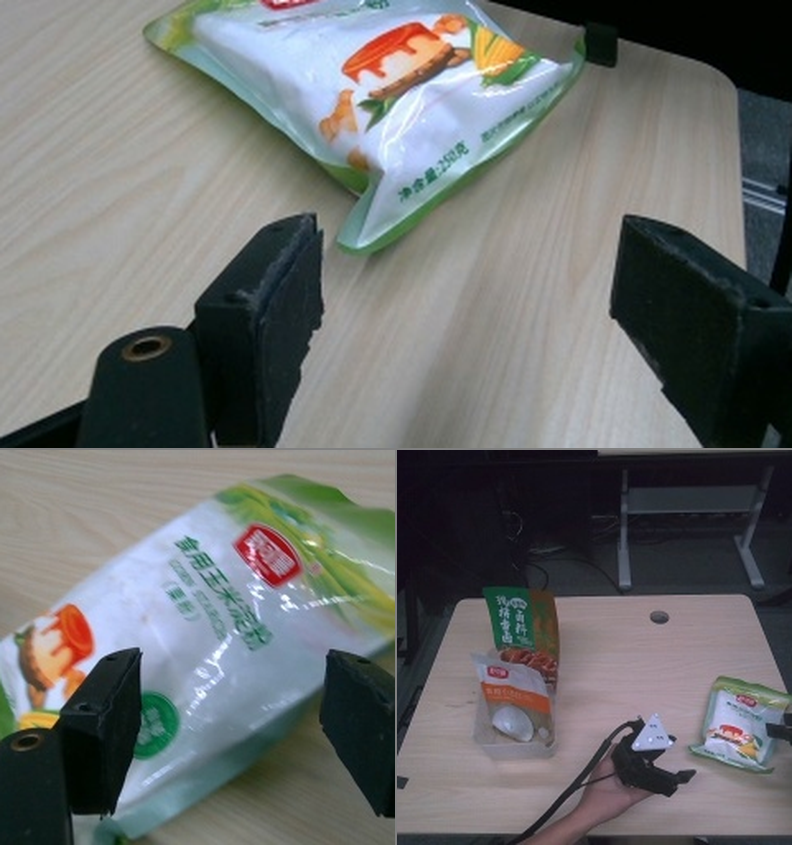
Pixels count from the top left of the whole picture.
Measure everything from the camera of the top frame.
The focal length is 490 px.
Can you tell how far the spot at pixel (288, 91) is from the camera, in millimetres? Around 198 millimetres.
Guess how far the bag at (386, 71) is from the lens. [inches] Around 7.4 inches.
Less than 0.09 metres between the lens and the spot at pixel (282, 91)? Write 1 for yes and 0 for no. 0
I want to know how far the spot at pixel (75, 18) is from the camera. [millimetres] Around 280 millimetres.
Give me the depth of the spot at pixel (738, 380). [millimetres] Around 67 millimetres.
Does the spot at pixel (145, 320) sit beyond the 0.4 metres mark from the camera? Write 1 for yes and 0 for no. 0
